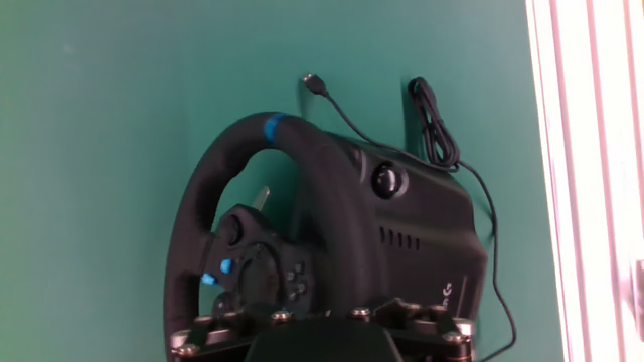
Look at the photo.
Compute the norm of the vector from the point at [574, 18] to the point at [232, 75].
a) 19.2 centimeters b) 40.0 centimeters
Answer: b
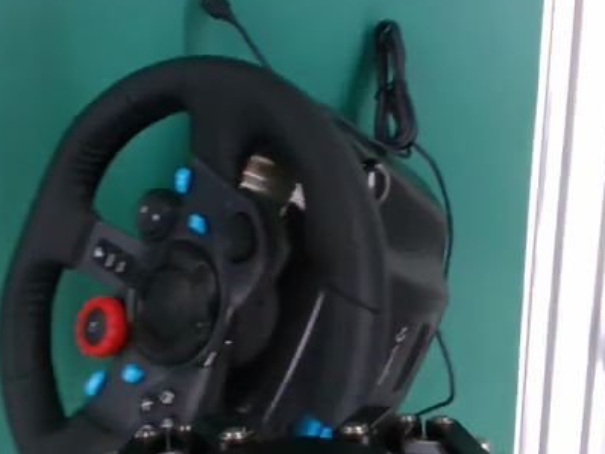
Compute the norm of the vector from the point at [407, 55] to the point at [294, 325].
a) 16.7 centimeters b) 40.7 centimeters c) 63.7 centimeters d) 26.0 centimeters
Answer: d
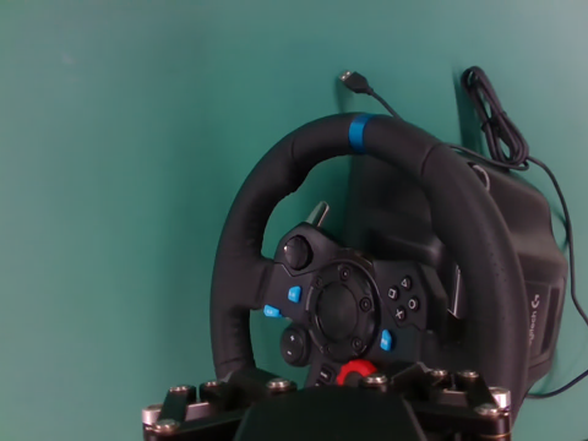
Compute the norm of the vector from the point at [0, 418] to the point at [338, 130].
a) 7.6 centimeters b) 25.6 centimeters c) 14.0 centimeters d) 46.8 centimeters
Answer: d
